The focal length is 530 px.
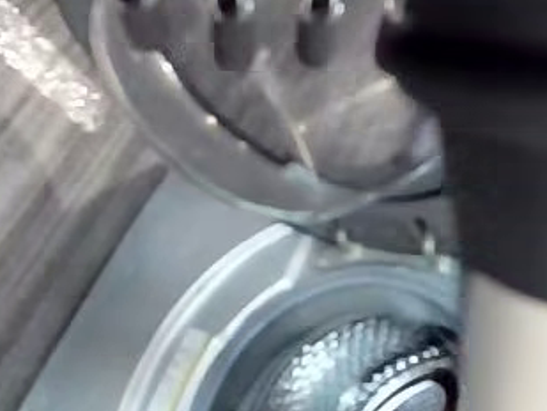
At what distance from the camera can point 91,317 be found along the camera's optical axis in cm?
67.9

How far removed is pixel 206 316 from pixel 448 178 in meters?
0.533

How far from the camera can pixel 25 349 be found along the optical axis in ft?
2.249

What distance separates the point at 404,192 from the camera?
1.395 ft

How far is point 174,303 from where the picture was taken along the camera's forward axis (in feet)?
1.991

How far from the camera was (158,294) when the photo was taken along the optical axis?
2.073 feet

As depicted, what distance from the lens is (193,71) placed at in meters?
0.394

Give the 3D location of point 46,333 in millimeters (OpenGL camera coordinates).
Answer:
(-288, -160, -703)

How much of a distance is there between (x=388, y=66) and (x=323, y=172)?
0.352 meters

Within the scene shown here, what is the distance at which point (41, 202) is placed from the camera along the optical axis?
26.79 inches

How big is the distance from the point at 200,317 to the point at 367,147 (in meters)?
0.289

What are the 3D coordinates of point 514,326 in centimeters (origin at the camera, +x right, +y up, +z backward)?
(2.9, -1.4, -6.4)

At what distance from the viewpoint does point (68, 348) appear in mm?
671

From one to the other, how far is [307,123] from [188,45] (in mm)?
101

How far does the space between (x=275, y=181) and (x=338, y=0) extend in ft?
0.926

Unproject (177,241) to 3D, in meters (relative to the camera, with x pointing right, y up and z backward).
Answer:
(-0.117, -0.042, -0.663)

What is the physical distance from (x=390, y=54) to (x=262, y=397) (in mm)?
525

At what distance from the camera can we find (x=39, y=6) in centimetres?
65.0
